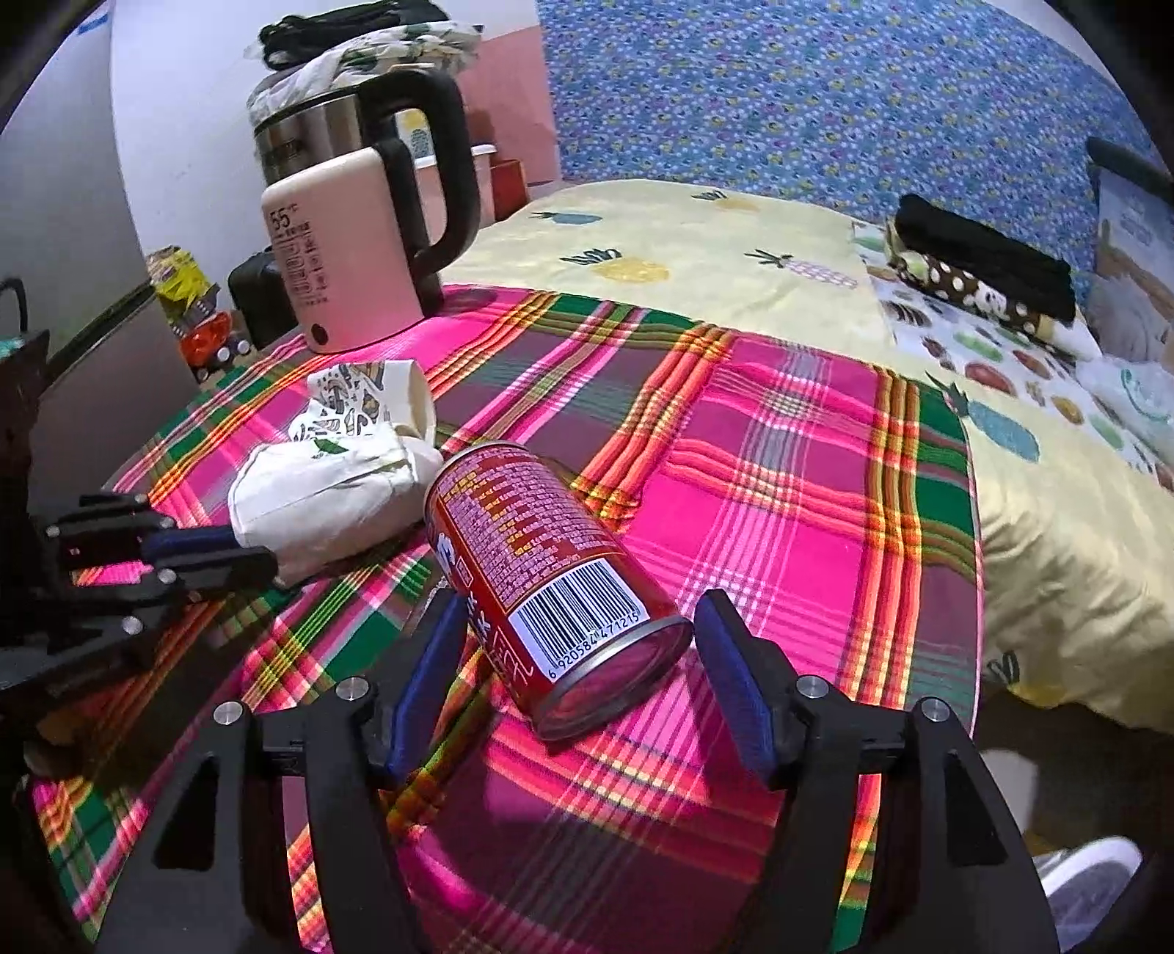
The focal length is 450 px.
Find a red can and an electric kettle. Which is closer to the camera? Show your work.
Red can: at (577, 630), depth ≈ 9.9 cm
Electric kettle: at (340, 203), depth ≈ 24.7 cm
Depths: 9.9 < 24.7
Closer: red can
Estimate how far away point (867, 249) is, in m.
0.728
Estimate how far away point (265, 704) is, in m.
0.132
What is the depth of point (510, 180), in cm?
106.7
